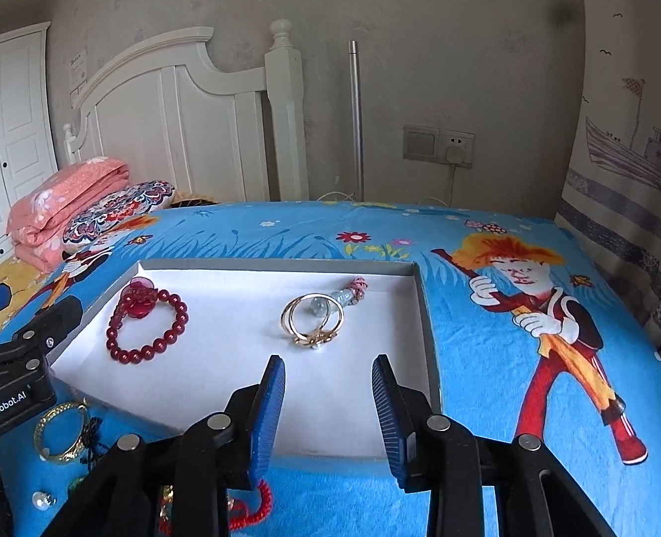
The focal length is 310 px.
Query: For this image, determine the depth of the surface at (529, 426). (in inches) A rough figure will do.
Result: Close to 6 inches.
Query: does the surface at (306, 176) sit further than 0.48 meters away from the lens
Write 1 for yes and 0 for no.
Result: 1
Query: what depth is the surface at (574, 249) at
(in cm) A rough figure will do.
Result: 35 centimeters from the camera.
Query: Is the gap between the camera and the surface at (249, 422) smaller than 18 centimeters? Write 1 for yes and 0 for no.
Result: 1
